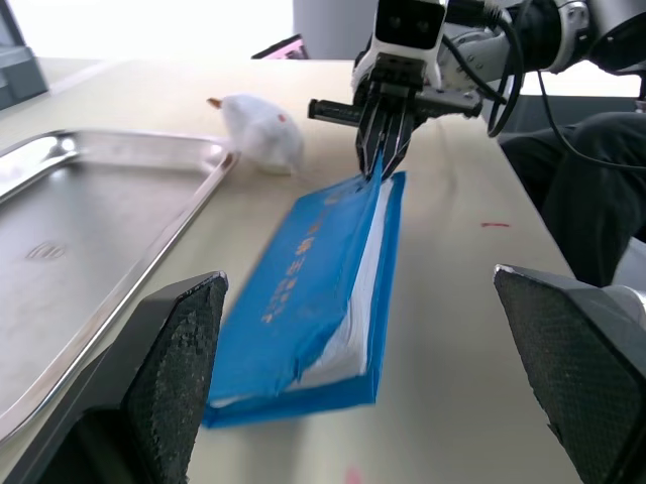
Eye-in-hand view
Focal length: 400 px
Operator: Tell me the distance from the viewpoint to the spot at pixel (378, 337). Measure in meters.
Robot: 0.148
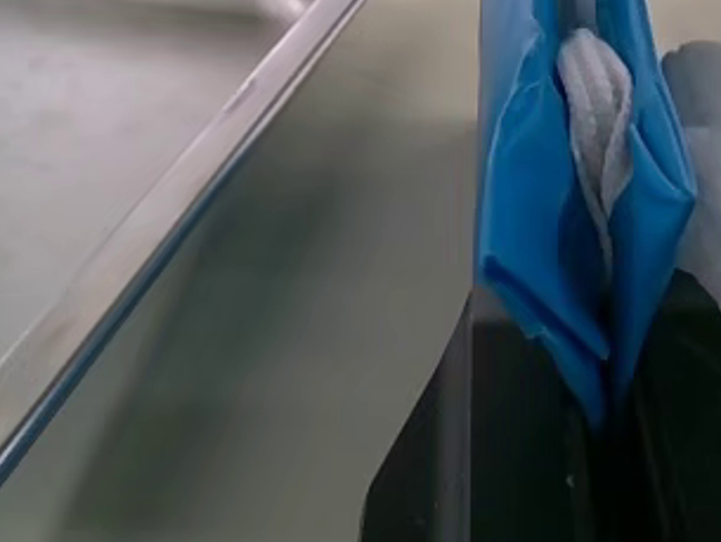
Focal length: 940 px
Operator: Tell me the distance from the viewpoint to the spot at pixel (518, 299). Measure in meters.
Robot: 0.073
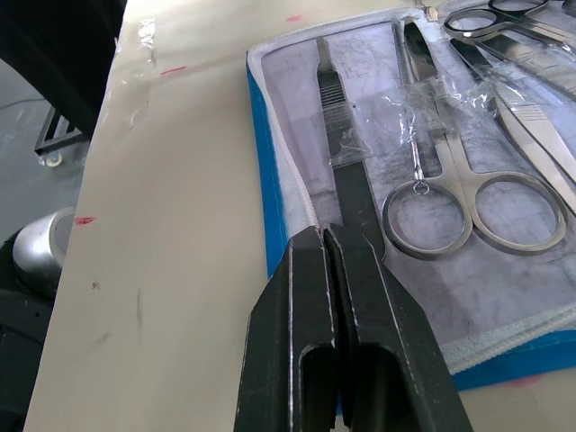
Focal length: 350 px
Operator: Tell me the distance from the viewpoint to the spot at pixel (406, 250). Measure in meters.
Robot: 0.100
